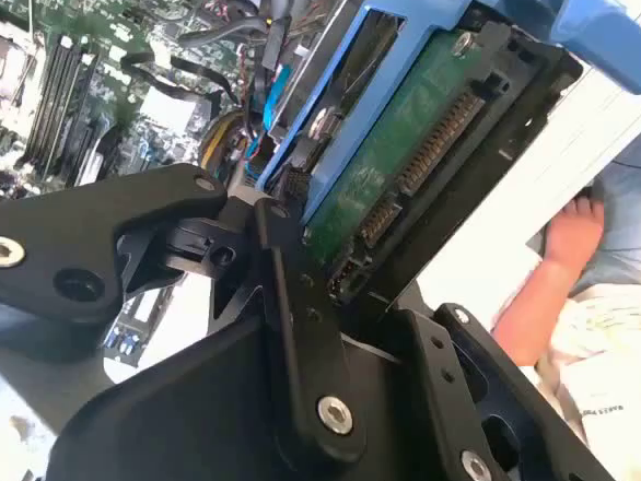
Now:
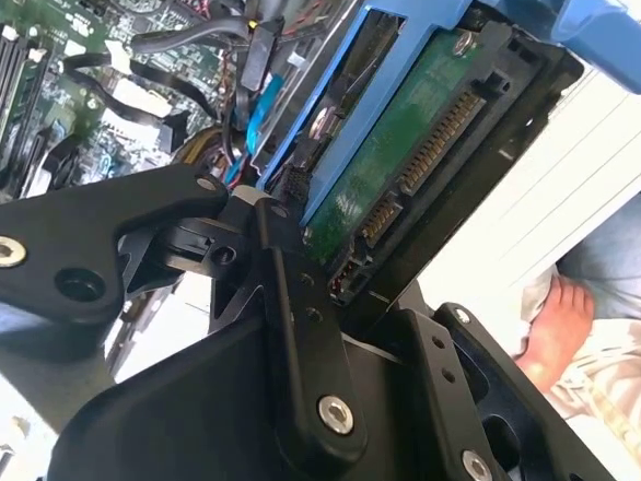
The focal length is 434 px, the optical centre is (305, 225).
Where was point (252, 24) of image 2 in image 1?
[268, 21]
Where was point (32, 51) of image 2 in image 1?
[84, 56]
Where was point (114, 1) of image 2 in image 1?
[150, 11]
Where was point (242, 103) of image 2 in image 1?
[260, 87]
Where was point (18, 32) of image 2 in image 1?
[72, 41]
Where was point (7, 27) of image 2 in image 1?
[64, 37]
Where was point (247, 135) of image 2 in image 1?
[264, 115]
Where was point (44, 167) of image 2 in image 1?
[97, 151]
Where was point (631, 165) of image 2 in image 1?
[605, 134]
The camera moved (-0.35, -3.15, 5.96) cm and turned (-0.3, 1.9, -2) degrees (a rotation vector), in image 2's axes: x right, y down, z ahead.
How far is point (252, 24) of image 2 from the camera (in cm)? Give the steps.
In image 1: (268, 21)
Lens distortion: small
Without the rotation = (268, 21) rotated by (0.3, -1.9, 2) degrees = (261, 16)
Parallax in x = 261 − 252 = 9 px, too small to triangulate
Estimated depth ≈ 15.0 cm
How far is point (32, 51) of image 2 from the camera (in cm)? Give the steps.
In image 1: (84, 56)
Lens distortion: small
Without the rotation = (84, 56) rotated by (0.3, -1.9, 2) degrees = (71, 42)
Parallax in x = 71 − 32 = 39 px
Pixels from centre = 71 − 305 = -234 px
Depth = (focal length × move right − pixels from centre × move ahead) ÷ parallax = (434 × (-0.35) − (-234) × 5.96) ÷ 39 = (-151.9 − (-1394.64)) ÷ 39 = 1242.74 ÷ 39 = 31.9 cm
